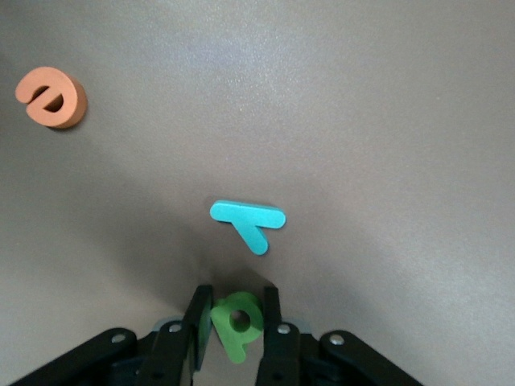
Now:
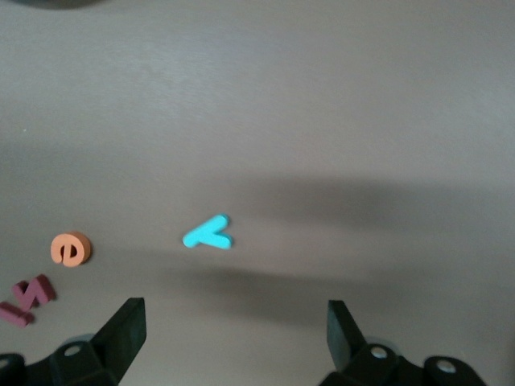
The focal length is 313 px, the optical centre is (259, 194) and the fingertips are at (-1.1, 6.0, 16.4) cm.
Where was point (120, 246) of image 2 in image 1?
[123, 146]
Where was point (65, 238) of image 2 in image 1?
[59, 79]
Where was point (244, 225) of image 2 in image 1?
[294, 242]
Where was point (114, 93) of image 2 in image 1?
out of view
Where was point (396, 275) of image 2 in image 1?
out of view
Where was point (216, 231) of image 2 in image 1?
[261, 226]
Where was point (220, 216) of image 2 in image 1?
[279, 213]
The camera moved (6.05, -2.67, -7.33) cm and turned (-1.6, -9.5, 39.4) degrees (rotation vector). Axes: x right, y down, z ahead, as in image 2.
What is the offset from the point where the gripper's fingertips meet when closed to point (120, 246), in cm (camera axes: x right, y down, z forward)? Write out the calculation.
Match in image 1: (123, 146)
Lens distortion: small
Without the rotation = (123, 146) rotated by (1.6, 9.5, -39.4) degrees = (175, 216)
Shift in x = 175 - 120 = 55 px
Pixels from centre = 175 - 259 = -84 px
Depth = (focal length × move right - pixels from centre × move ahead) / shift = (313 × 6.05 - (-84) × (-7.33)) / 55 = (1893.65 - 615.72) / 55 = 1277.93 / 55 = 23.2 cm
Right of the camera ≈ -10.4 cm
Down from the camera ≈ 3.9 cm
Offset = (right, down, depth) - fingertips = (-10.4, 3.9, 23.2) - (-1.1, 6.0, 16.4) = (-9.3, -2.1, 6.8) cm
Would the fingertips close on that exact spot? no
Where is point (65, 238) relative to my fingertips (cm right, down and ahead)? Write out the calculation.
Match in image 1: (59, 79)
Lens distortion: small
Without the rotation = (59, 79) rotated by (1.6, 9.5, -39.4) degrees = (95, 205)
Shift in y = 205 - 238 = -33 px
Pixels from centre = 205 - 194 = 11 px
Depth = (focal length × move down - pixels from centre × move ahead) / shift = (313 × (-2.67) - 11 × (-7.33)) / (-33) = (-835.71 - (-80.63)) / (-33) = -755.08 / (-33) = 22.9 cm
Right of the camera ≈ -14.4 cm
Down from the camera ≈ 3.3 cm
Offset = (right, down, depth) - fingertips = (-14.4, 3.3, 22.9) - (-1.1, 6.0, 16.4) = (-13.3, -2.7, 6.5) cm
Would the fingertips close on that exact spot? no
